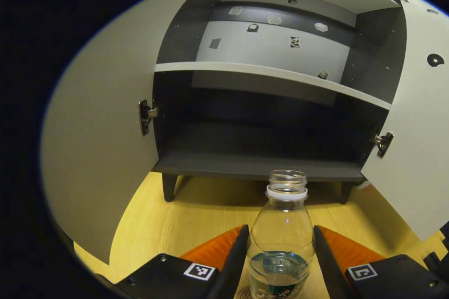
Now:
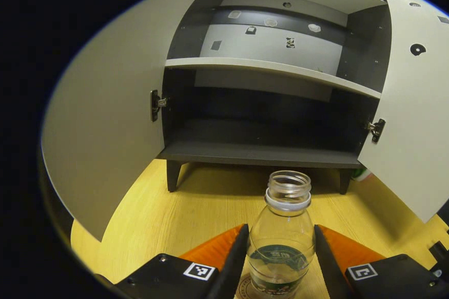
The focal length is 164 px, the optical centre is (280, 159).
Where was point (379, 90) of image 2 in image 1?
[389, 101]
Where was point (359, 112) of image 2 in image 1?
[365, 120]
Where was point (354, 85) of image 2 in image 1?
[361, 94]
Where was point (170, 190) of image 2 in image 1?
[167, 199]
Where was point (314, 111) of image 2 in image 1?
[316, 115]
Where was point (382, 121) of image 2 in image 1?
[389, 135]
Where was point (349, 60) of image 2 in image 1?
[357, 63]
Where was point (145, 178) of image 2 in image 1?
[141, 190]
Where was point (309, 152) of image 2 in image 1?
[311, 164]
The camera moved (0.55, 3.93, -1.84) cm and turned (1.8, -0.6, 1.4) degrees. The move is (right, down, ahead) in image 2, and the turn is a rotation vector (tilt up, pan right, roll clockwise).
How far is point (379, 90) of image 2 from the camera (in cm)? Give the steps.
In image 1: (389, 101)
Lens distortion: too large to triangulate
Depth by eye ≈ 30.3 cm
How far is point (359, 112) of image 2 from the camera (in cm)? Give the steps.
In image 1: (365, 120)
Lens distortion: too large to triangulate
Depth by eye ≈ 37.4 cm
